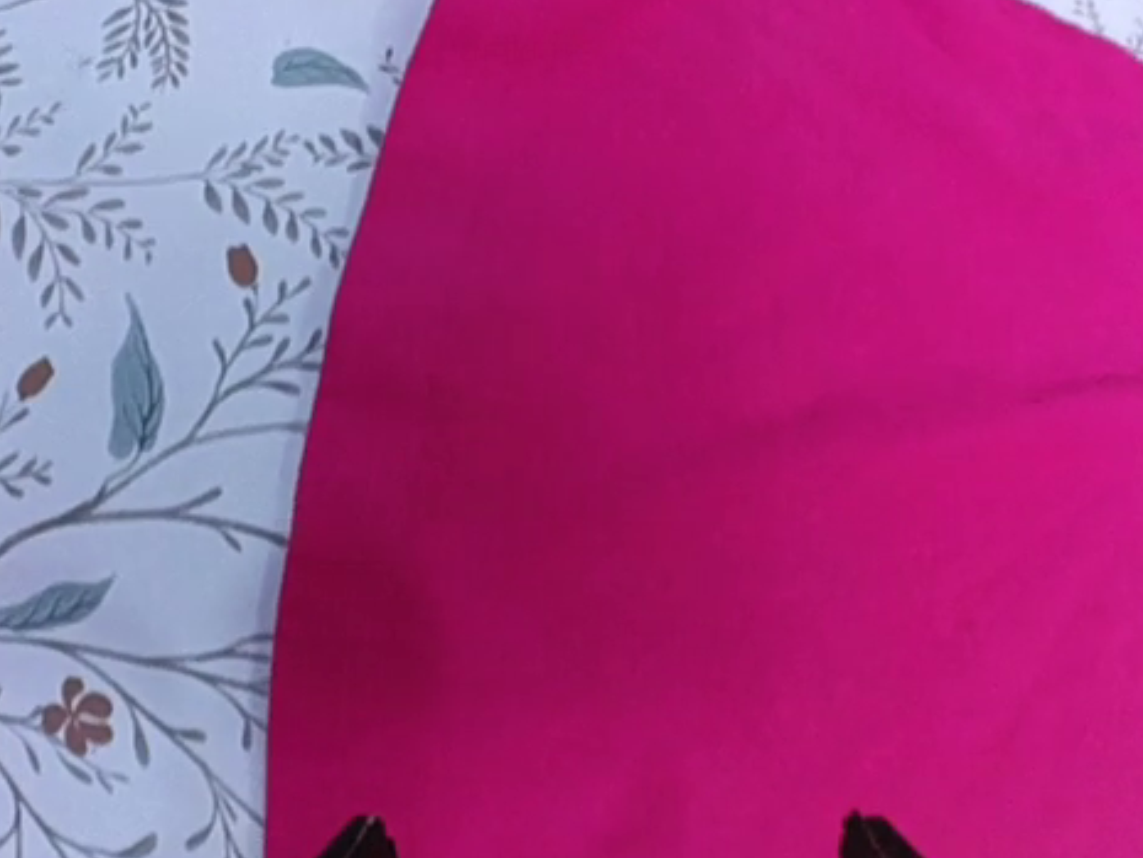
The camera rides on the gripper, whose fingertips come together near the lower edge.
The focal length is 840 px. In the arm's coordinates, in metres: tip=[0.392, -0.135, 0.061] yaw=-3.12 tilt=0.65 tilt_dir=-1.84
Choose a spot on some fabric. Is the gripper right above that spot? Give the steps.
Fabric: at (859, 404)
Where the gripper would land: (553, 758)
Gap right in the image ~ 0.066 m
Gap up in the image ~ 0.071 m
Image right, in the arm's axes = (cos(yaw), sin(yaw)) = (cos(-3.12), sin(-3.12)) = (-1.000, -0.022)
Image up, in the arm's axes = (-sin(yaw), cos(yaw)) = (0.022, -1.000)
Move = gap right * image right + gap up * image up = 0.066 * (-1.000, -0.022) + 0.071 * (0.022, -1.000) = (-0.064, -0.072) m
New position = tip + move = (0.392, -0.135) + (-0.064, -0.072) = (0.328, -0.207) m
Distance to move = sqrt((-0.064)**2 + (-0.072)**2) = 0.096 m
Lined up (within 0.02 m)? 0.096 >= 0.02, so no
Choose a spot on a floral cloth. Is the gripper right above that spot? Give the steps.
Floral cloth: at (121, 62)
Where the gripper would land: (553, 758)
Gap right in the image ~ -0.102 m
Gap up in the image ~ 0.146 m
Image right, in the arm's axes = (cos(yaw), sin(yaw)) = (cos(-3.12), sin(-3.12)) = (-1.000, -0.022)
Image up, in the arm's axes = (-sin(yaw), cos(yaw)) = (0.022, -1.000)
Move = gap right * image right + gap up * image up = -0.102 * (-1.000, -0.022) + 0.146 * (0.022, -1.000) = (0.105, -0.144) m
New position = tip + move = (0.392, -0.135) + (0.105, -0.144) = (0.497, -0.279) m
Distance to move = sqrt(0.105**2 + (-0.144)**2) = 0.178 m
Lined up (within 0.02 m)? 0.178 >= 0.02, so no
